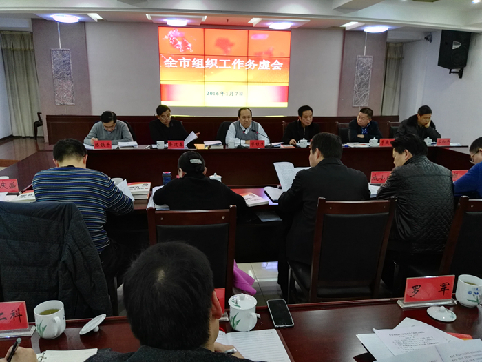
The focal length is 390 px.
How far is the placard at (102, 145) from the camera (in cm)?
473.3
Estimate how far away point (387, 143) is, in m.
5.01
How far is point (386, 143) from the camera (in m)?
5.01
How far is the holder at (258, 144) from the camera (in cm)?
481.8
